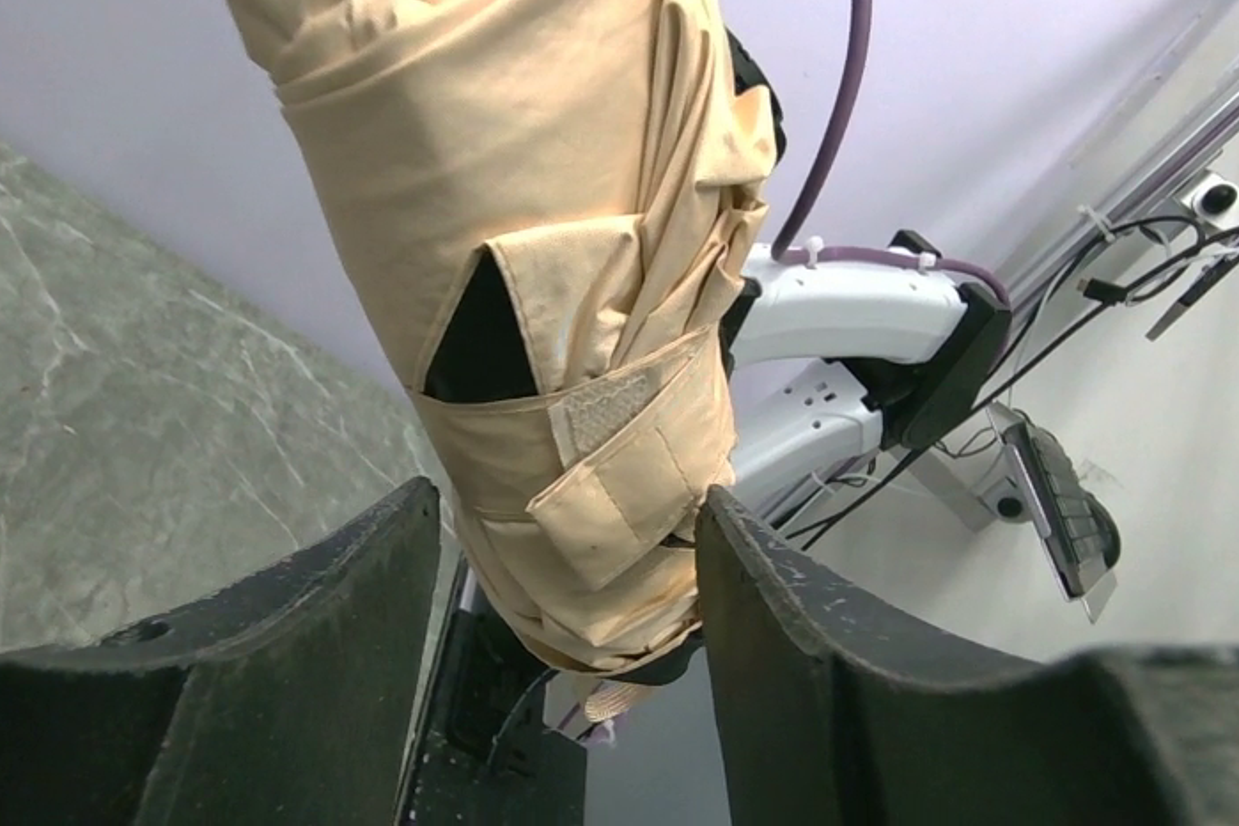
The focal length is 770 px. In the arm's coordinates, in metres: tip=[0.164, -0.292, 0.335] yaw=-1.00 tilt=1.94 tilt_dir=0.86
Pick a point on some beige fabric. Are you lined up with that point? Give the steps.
Beige fabric: pixel (525, 126)
Spot straight below the gripper: (567, 495)
Error right in the image ≈ -0.044 m
Error up in the image ≈ -0.033 m, after correcting for the viewing angle (in raw pixels, the point is above the landing spot)
Image right, in the arm's axes = (cos(yaw), sin(yaw)) = (cos(-1.00), sin(-1.00)) = (0.540, -0.841)
Image up, in the arm's axes = (-sin(yaw), cos(yaw)) = (0.841, 0.540)
Move = error right × image right + error up × image up = -0.044 × (0.540, -0.841) + (-0.033) × (0.841, 0.540) = (-0.052, 0.019) m
New position = tip + move = (0.164, -0.292) + (-0.052, 0.019) = (0.112, -0.273) m
Distance to move = √((-0.052)² + 0.019²) = 0.055 m
Lined up (within 0.02 m)? 0.055 ≥ 0.02, so no
